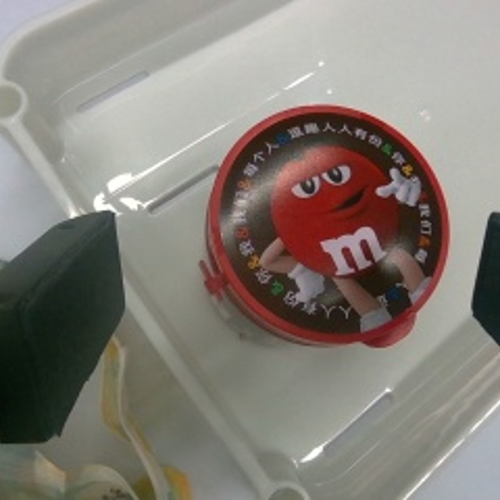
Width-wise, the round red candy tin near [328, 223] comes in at 62mm.
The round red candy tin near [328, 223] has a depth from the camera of 114mm.
